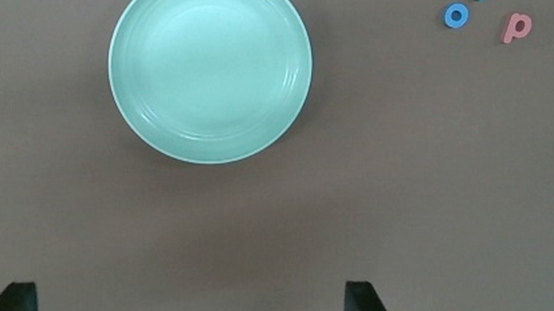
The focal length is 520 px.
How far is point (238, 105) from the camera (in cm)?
53.8
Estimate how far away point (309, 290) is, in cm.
60.9
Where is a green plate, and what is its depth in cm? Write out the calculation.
Location: (211, 63)
Edge pixels: (107, 65), (311, 65)
Size in the image = 311 − 107 = 204 px
Real size ≈ 19.9 cm
Distance from the camera = focal length × real size ÷ size in the image = 520 × 19.9 ÷ 204 = 50.7 cm
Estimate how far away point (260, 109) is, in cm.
53.8
